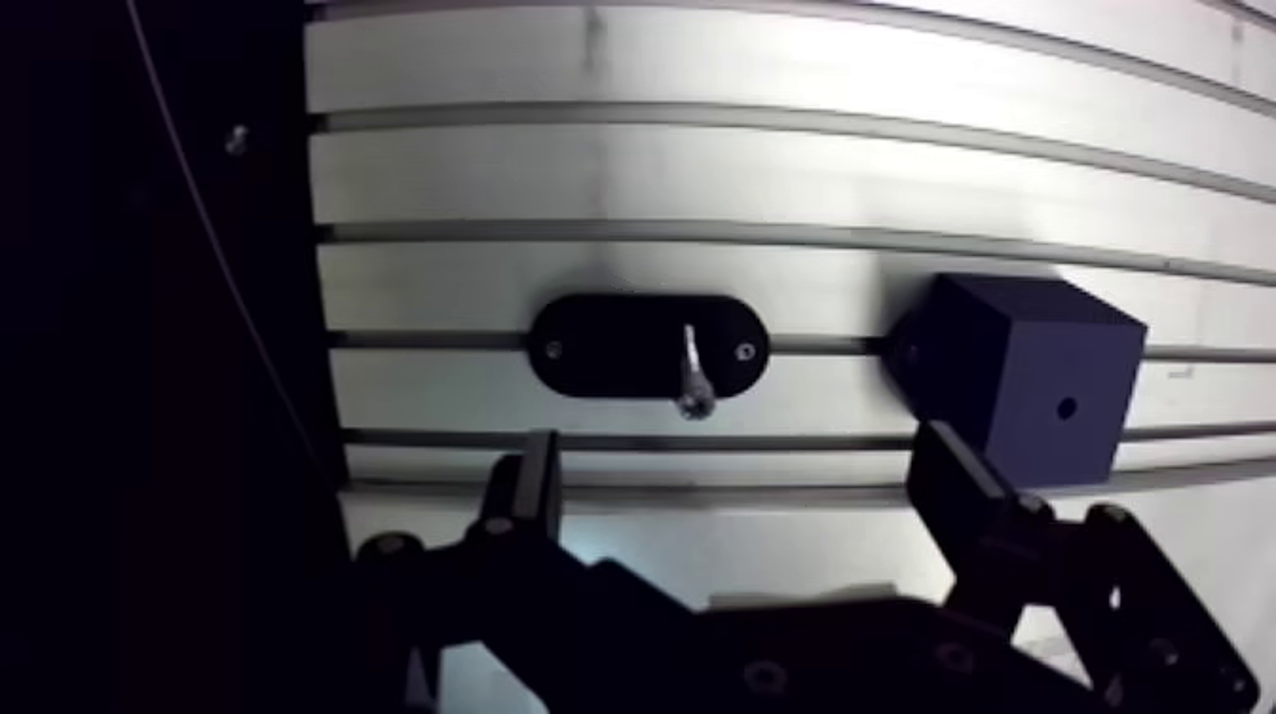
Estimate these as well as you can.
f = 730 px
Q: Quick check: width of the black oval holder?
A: 4.3 cm wide.
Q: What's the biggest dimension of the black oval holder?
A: close to 10.5 cm
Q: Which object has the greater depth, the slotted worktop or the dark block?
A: The slotted worktop is further away.
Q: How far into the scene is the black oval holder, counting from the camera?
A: 30.5 cm or so.
